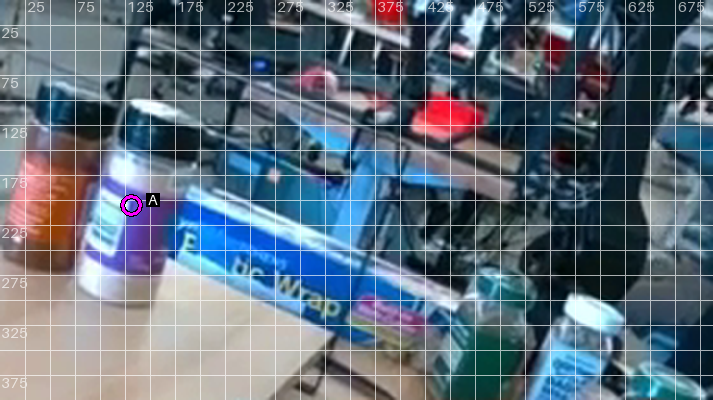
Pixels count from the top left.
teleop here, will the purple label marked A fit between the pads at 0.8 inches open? no
